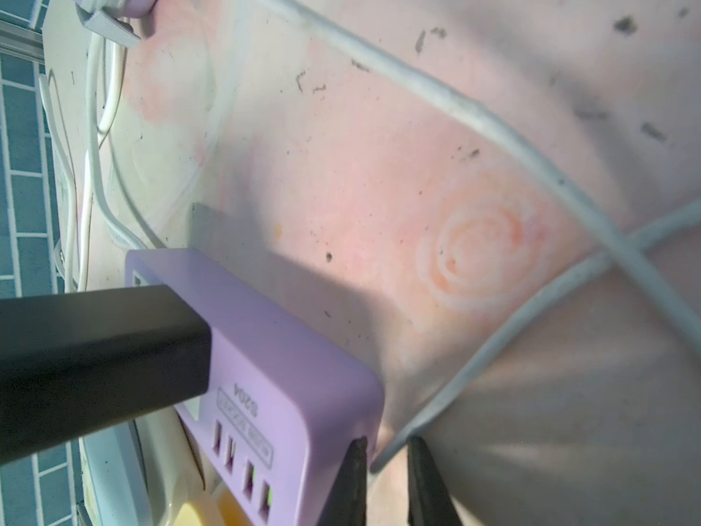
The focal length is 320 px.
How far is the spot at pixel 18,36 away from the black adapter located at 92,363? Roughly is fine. 27 in.
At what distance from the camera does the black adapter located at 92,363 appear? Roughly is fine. 4 in.
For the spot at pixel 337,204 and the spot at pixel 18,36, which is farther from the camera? The spot at pixel 18,36.
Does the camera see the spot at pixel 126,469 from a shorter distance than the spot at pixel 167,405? No.
